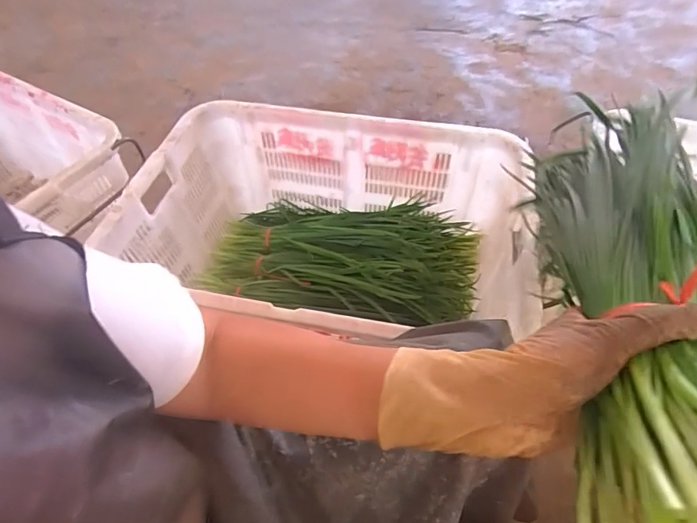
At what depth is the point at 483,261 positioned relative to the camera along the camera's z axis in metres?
0.956

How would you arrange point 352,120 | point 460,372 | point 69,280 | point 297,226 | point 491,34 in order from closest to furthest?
point 69,280 < point 460,372 < point 352,120 < point 297,226 < point 491,34

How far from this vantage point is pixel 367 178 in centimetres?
97.0

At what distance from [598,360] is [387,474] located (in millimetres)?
230

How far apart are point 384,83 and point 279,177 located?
855 millimetres

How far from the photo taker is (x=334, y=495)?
38.6 centimetres

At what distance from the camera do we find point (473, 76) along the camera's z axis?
1701 millimetres

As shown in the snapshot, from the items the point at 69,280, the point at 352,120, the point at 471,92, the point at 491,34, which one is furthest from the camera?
the point at 491,34

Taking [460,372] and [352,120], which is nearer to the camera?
[460,372]

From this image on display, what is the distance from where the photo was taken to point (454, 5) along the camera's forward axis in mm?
2205

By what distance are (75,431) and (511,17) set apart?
247.7cm

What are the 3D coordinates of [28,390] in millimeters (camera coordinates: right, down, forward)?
(-147, 59, 199)

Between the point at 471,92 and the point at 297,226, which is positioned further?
the point at 471,92

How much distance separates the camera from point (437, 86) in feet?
5.485

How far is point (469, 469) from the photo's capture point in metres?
0.374

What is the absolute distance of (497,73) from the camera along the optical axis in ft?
5.517

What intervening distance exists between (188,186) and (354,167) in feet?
1.156

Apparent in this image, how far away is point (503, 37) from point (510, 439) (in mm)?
2058

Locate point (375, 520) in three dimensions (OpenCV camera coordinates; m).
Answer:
(0.024, 0.233, 0.390)

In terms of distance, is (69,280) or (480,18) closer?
(69,280)

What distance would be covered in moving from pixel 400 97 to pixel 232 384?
1.503 meters

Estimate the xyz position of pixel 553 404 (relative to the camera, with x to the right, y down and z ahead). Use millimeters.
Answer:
(108, 75, 228)

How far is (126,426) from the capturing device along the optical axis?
243 millimetres
